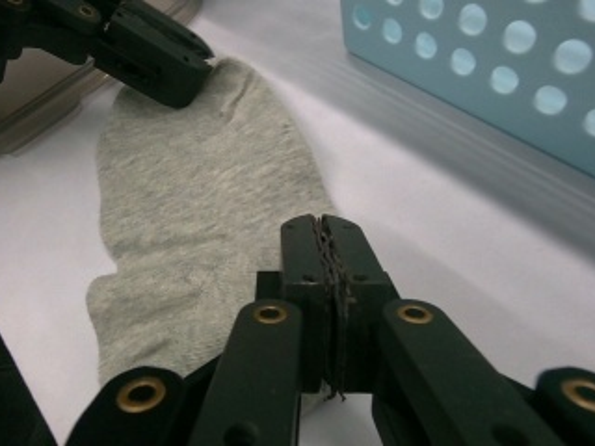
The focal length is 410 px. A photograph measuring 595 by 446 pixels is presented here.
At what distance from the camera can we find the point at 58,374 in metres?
0.122

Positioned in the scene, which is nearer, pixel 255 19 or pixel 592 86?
pixel 592 86

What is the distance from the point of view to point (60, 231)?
0.495 feet

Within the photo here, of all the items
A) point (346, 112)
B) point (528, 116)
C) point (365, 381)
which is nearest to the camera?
point (365, 381)

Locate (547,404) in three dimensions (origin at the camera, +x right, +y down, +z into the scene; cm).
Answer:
(3.4, 2.4, 5.5)

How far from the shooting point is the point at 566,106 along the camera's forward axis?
0.121 meters

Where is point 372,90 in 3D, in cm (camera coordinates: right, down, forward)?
(3.1, -5.5, 16.7)

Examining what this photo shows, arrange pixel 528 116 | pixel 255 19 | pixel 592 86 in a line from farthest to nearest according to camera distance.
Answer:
pixel 255 19 > pixel 528 116 > pixel 592 86

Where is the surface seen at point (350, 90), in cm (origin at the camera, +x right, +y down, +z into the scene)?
(2.2, -5.5, 16.9)

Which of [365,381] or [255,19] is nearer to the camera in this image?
[365,381]

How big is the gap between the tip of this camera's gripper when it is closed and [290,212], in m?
0.019

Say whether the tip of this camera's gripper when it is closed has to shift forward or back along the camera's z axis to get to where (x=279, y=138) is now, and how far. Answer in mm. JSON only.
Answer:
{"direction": "forward", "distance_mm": 36}

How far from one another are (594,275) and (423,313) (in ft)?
0.259

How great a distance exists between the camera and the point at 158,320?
0.108 meters

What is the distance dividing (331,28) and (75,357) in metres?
0.174

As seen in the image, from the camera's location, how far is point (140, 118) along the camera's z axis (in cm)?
17.3

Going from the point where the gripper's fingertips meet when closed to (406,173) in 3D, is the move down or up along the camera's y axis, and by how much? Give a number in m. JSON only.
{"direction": "up", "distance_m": 0.024}

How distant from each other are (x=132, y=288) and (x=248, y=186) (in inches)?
1.93

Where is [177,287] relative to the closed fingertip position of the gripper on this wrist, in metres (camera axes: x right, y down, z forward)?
(-0.038, 0.012, 0.000)

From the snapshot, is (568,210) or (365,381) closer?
(365,381)

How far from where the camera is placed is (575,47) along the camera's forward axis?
0.107 metres

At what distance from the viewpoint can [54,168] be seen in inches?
6.64

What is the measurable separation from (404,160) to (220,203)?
67mm

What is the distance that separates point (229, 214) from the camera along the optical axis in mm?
130

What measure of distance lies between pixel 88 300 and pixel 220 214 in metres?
0.053

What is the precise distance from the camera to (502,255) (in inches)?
4.87

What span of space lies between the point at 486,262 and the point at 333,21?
0.136 meters
